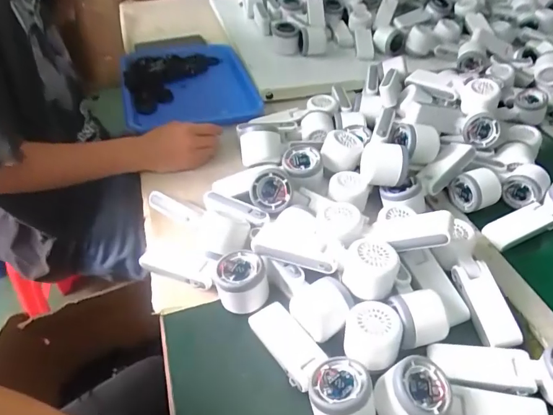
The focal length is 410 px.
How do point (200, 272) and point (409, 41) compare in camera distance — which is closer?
point (200, 272)

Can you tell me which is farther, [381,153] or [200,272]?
[381,153]

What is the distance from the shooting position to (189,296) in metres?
0.522

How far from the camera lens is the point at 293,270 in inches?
19.23

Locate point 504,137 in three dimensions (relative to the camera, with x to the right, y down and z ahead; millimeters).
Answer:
(405, -125, 706)

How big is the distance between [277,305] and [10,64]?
23.44 inches

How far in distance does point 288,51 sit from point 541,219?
747mm

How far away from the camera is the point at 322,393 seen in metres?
0.370

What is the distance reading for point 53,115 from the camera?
841mm

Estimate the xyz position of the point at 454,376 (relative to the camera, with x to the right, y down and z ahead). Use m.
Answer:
(0.182, 0.174, 0.412)

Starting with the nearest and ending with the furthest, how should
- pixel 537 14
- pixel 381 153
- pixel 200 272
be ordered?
pixel 200 272, pixel 381 153, pixel 537 14

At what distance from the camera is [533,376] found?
1.302ft

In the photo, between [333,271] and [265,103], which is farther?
[265,103]

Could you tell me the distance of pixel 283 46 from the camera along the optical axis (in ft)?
3.595

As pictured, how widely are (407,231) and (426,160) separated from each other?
0.650 feet

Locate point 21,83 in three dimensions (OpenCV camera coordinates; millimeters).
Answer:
(-428, -210, 739)

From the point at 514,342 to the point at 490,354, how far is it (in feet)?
0.136

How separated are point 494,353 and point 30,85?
2.695ft

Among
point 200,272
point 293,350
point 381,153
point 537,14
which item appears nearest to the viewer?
point 293,350

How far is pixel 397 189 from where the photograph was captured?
1.885ft

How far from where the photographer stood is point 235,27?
4.726 ft

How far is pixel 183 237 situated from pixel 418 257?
30.9cm

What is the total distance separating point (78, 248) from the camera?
87.3 centimetres
